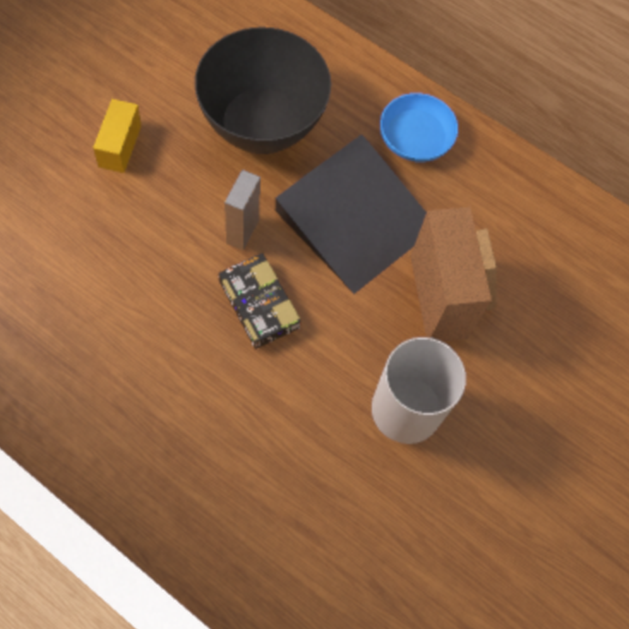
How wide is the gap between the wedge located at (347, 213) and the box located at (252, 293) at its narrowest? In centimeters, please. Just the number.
5.4
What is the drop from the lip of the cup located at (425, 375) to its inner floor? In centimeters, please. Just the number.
11.7
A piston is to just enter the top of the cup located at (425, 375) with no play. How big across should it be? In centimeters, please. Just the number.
7.6
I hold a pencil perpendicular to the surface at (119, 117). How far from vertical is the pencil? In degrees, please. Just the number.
0
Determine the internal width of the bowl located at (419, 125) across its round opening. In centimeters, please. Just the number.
9.0
